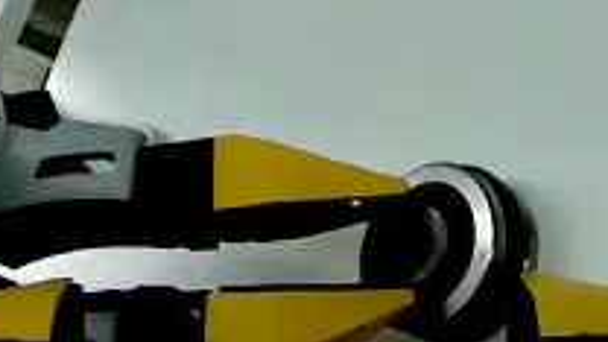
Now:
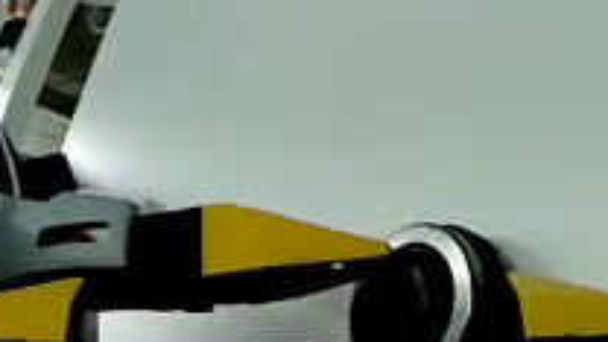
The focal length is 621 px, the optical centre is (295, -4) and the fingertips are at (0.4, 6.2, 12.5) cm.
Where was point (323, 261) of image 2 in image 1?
[340, 198]
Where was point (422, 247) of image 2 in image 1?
[441, 186]
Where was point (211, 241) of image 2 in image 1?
[223, 174]
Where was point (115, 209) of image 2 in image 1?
[121, 138]
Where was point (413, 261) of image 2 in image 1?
[431, 201]
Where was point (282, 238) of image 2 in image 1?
[296, 172]
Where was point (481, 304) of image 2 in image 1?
[502, 248]
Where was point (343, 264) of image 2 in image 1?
[361, 201]
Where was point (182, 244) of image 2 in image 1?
[191, 177]
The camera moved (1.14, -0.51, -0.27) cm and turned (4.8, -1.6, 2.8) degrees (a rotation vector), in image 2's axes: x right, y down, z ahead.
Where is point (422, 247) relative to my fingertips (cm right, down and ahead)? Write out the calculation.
Same point in image 1: (441, 186)
Lens distortion: significant, but it mostly cancels in the depth
Without the rotation = (441, 186) rotated by (-4.8, 1.6, -2.8) degrees = (475, 238)
Shift in x = 475 - 422 = 53 px
Pixels from centre = 475 - 295 = 180 px
Depth = (focal length * move right - pixels from centre * move ahead) / shift = (621 * 1.14 - 180 * (-0.27)) / 53 = (707.94 - (-48.6)) / 53 = 756.54 / 53 = 14.3 cm
Right of the camera ~ 3.1 cm
Down from the camera ~ 6.2 cm
Offset = (right, down, depth) - fingertips = (3.1, 6.2, 14.3) - (0.4, 6.2, 12.5) = (2.7, 0.0, 1.8) cm
Between the fingers? no
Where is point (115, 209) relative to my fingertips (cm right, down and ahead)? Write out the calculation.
Same point in image 1: (121, 138)
Lens distortion: too large to triangulate
Depth ~ 16.3 cm
Right of the camera ~ -5.1 cm
Down from the camera ~ 6.0 cm
Offset = (right, down, depth) - fingertips = (-5.1, 6.0, 16.3) - (0.4, 6.2, 12.5) = (-5.5, -0.2, 3.8) cm
Between the fingers? no
